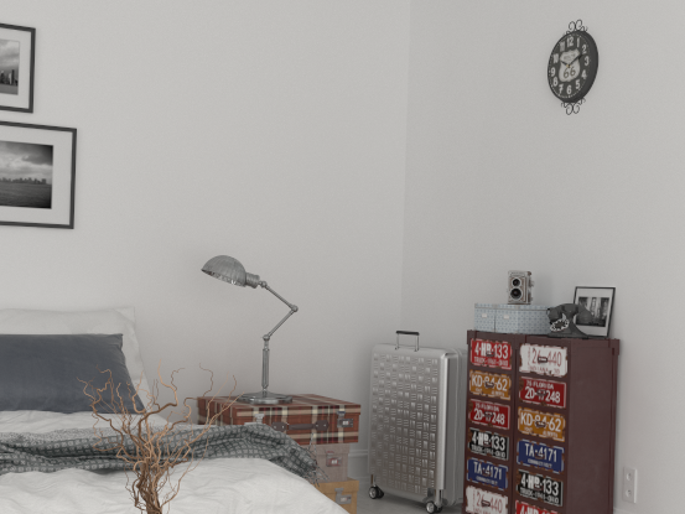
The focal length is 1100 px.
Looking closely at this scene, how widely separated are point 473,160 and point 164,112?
159cm

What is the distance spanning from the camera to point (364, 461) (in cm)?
611

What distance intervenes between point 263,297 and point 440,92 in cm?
147

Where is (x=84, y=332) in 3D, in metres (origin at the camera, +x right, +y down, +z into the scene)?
(-1.18, 0.35, 5.08)

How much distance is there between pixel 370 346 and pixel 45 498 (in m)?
3.23

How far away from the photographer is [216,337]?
18.7ft

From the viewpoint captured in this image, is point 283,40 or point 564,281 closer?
point 564,281

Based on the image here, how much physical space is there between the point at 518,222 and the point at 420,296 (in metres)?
0.94

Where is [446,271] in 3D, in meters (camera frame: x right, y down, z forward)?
(0.56, 0.08, 5.85)

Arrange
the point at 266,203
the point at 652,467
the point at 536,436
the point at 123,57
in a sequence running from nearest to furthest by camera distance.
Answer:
the point at 652,467 < the point at 536,436 < the point at 123,57 < the point at 266,203

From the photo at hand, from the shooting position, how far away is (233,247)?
5.76 metres

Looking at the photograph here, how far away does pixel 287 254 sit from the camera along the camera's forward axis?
591 centimetres

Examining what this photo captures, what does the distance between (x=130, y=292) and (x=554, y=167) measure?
2160mm

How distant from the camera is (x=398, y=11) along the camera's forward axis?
6.25 m

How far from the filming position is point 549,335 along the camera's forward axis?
185 inches

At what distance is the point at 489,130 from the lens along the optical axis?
18.2 feet

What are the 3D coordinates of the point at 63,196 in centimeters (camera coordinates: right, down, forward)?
(-134, -29, 533)

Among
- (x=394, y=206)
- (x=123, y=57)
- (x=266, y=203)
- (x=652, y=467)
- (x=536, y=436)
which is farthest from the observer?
(x=394, y=206)

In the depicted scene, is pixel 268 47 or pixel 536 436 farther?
pixel 268 47

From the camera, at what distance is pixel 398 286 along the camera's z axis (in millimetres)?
6236

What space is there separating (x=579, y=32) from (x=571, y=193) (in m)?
0.72

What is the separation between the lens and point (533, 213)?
5218 mm
